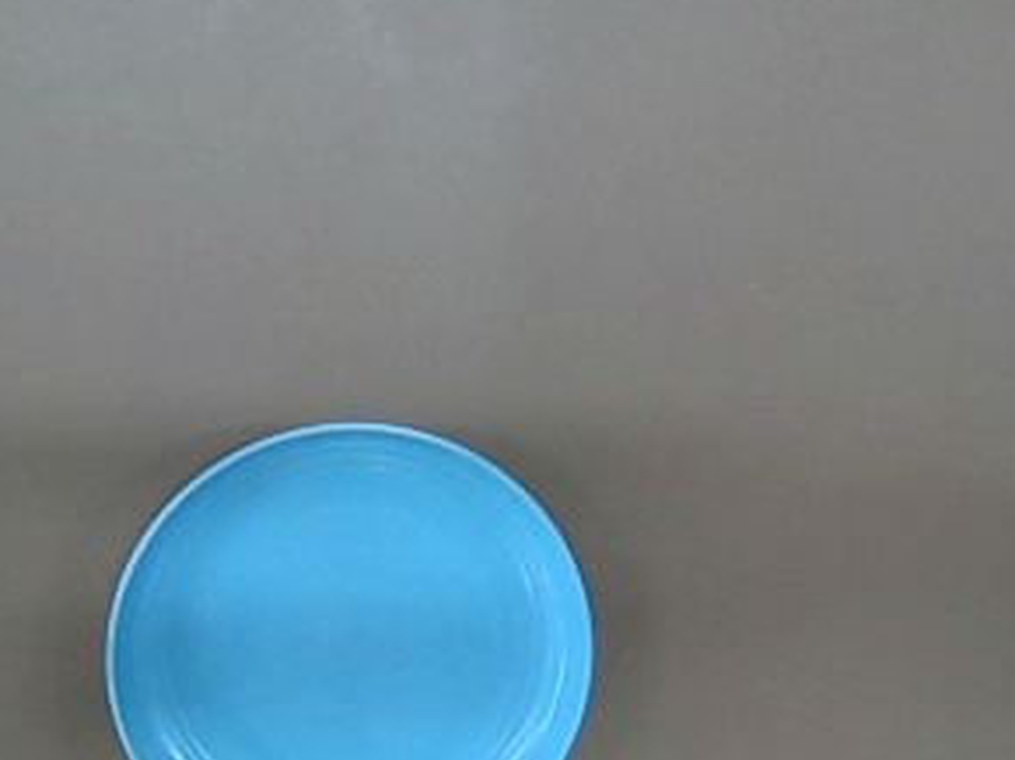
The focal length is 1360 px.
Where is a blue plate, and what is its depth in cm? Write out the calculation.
Location: (348, 621)
Opposite edges: (110, 654), (589, 654)
Apparent size = 589 - 110 = 479 px
True size: about 19.6 cm
Distance = focal length * true size / apparent size = 1360 * 19.6 / 479 = 55.6 cm
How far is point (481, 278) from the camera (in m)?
0.560
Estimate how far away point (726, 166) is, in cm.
56.3
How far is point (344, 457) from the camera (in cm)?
55.6
